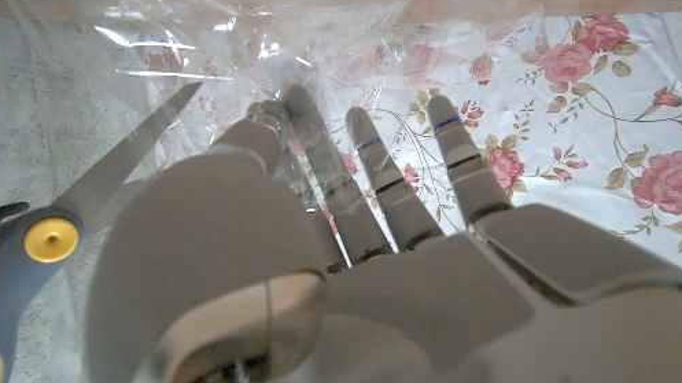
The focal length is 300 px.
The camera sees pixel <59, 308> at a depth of 0.808 metres.
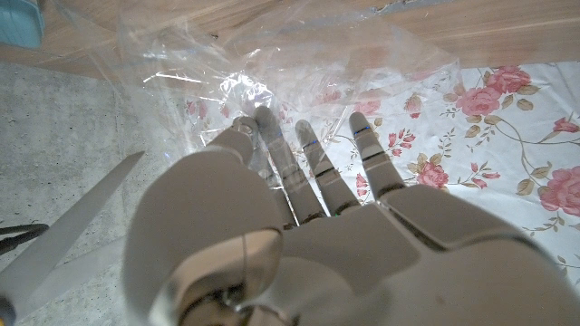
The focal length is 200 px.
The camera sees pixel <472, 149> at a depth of 0.411 metres.
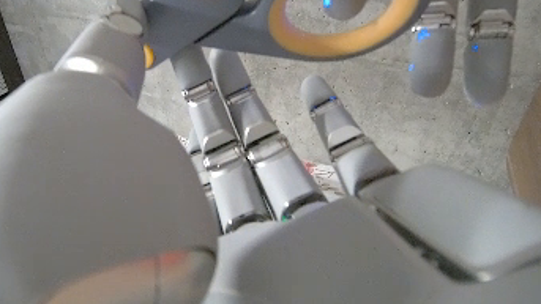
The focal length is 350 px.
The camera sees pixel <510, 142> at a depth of 0.824 metres.
